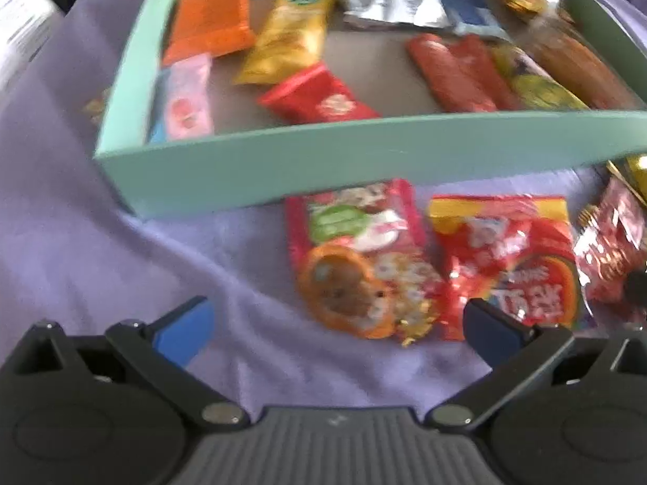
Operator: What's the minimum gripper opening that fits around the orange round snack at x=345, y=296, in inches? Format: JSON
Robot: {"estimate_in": 1.8}
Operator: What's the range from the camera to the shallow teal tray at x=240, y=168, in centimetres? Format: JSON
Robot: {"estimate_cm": 17.8}
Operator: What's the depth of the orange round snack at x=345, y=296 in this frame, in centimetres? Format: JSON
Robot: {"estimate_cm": 17.2}
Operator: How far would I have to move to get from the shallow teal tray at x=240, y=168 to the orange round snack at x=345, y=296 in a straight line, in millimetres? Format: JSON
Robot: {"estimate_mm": 76}
